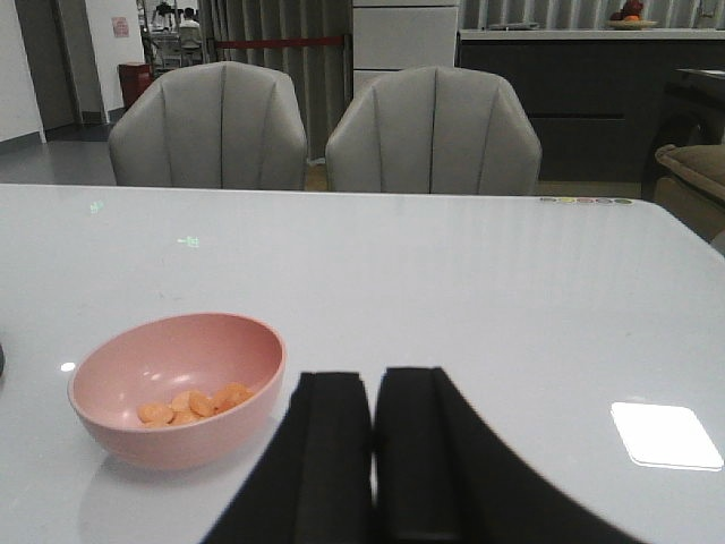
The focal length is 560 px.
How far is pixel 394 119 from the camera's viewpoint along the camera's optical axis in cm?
131.7

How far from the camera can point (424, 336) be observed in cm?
51.2

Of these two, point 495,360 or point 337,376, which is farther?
point 495,360

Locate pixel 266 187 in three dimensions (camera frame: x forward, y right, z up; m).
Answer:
(1.380, -0.228, 0.177)

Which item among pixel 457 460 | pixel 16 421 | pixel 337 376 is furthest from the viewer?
pixel 16 421

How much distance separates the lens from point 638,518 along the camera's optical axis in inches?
12.73

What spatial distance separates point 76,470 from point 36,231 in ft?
1.68

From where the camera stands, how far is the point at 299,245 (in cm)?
72.0

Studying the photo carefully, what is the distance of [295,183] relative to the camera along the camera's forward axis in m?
1.31

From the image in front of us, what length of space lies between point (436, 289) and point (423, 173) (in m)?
0.78

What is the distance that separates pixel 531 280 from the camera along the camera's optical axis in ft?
2.04

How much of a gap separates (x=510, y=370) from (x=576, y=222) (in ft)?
1.33

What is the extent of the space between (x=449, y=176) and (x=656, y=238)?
63.3 centimetres

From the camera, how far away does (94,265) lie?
0.66 meters

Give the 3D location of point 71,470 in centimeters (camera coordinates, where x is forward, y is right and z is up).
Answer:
(35.5, -18.1, -13.4)

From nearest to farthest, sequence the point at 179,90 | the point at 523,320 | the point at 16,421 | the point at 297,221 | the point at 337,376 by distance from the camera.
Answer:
1. the point at 337,376
2. the point at 16,421
3. the point at 523,320
4. the point at 297,221
5. the point at 179,90

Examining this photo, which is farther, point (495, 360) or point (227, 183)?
point (227, 183)

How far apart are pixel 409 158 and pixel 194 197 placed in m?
0.59

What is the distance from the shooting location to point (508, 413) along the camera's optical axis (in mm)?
410

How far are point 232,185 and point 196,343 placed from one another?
1070mm

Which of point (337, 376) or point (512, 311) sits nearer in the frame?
point (337, 376)

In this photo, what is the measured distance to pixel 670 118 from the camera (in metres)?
1.95

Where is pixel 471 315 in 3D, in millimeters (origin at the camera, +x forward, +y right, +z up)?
(548, 111, -56)
